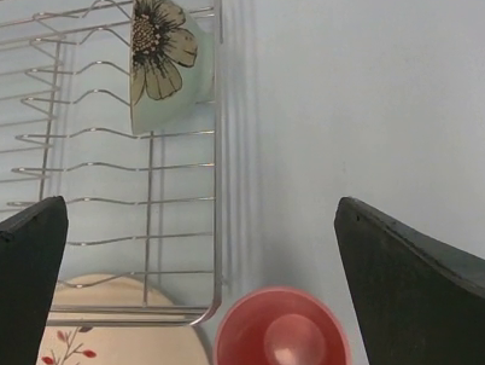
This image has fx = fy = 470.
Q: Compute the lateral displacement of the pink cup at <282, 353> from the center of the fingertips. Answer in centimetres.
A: 6.5 centimetres to the right
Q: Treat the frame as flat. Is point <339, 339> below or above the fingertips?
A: below
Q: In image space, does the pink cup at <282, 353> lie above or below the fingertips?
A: below
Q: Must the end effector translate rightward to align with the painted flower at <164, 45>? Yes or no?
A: no
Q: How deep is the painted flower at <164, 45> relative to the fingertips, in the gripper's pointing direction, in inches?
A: 7.3 inches
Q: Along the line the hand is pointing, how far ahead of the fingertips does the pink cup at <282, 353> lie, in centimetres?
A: 1.9 centimetres
